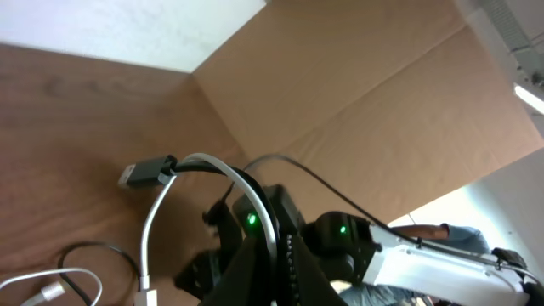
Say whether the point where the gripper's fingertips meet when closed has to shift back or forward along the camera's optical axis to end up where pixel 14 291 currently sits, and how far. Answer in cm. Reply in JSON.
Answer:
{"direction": "forward", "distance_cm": 19.8}

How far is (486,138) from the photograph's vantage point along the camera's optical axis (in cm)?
79.7

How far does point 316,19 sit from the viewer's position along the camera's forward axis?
0.85 meters

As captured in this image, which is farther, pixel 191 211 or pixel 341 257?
pixel 191 211

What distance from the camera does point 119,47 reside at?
62.1 cm

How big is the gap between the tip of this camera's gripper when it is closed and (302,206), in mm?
907

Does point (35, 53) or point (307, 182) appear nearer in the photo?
point (35, 53)

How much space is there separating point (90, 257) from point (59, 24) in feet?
1.30

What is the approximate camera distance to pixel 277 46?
89.5 cm

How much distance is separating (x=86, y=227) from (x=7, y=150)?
14.1 cm

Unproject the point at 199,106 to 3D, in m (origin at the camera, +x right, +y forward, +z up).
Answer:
(-0.244, 0.903, 0.153)

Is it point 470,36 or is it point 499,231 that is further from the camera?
point 499,231

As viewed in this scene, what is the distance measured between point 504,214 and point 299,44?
3706 millimetres

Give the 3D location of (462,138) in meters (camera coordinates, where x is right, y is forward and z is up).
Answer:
(0.559, 0.812, 0.045)

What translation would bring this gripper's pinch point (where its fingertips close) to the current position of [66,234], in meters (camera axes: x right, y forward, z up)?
(-0.276, 0.269, -0.074)

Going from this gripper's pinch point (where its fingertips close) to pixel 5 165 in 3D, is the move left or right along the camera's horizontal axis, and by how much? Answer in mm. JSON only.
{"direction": "left", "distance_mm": 341}

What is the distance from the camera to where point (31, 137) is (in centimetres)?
39.5

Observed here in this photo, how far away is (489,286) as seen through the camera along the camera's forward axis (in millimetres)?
312

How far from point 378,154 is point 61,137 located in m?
0.81

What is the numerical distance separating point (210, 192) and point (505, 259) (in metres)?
0.57

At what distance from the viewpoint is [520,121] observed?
76.8 cm

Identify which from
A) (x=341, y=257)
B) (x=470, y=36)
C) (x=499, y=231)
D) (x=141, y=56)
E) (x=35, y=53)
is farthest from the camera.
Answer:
(x=499, y=231)

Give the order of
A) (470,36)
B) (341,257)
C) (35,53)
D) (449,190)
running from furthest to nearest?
(449,190) → (470,36) → (35,53) → (341,257)

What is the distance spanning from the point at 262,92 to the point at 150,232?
0.60m

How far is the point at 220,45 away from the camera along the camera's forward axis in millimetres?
939

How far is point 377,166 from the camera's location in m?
0.89

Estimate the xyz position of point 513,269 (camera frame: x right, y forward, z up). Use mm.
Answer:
(296, 338, -143)
